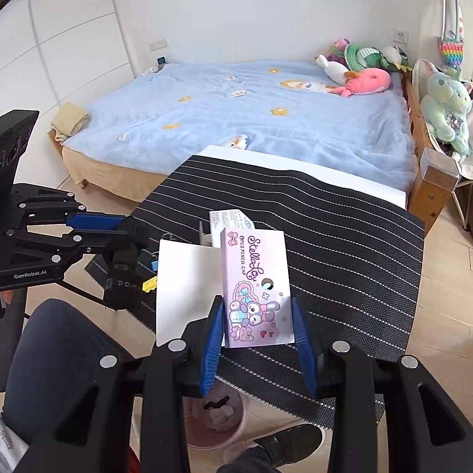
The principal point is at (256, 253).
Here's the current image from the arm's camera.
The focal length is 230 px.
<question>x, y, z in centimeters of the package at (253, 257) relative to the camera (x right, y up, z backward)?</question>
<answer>(-0.2, -0.6, -12.3)</answer>
